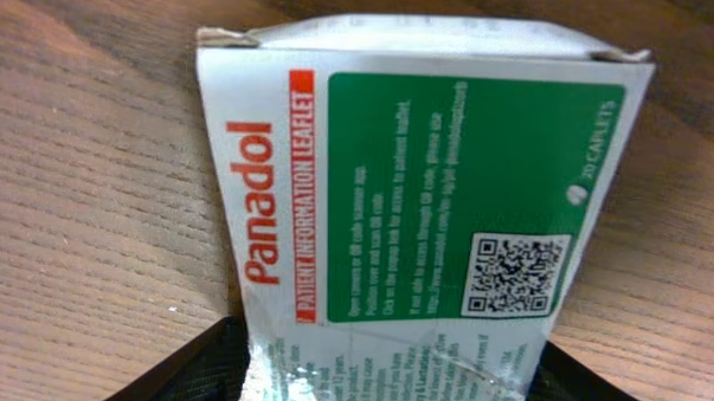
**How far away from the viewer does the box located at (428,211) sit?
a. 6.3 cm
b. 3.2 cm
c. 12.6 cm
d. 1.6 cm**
a. 6.3 cm

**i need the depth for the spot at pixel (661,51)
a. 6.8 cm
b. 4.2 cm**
a. 6.8 cm

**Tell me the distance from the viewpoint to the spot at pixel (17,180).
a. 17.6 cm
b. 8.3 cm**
b. 8.3 cm

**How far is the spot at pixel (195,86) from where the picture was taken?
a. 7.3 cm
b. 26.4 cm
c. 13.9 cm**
a. 7.3 cm

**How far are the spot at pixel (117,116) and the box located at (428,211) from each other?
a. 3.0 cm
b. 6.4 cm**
b. 6.4 cm

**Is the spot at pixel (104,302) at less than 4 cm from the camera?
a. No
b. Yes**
a. No

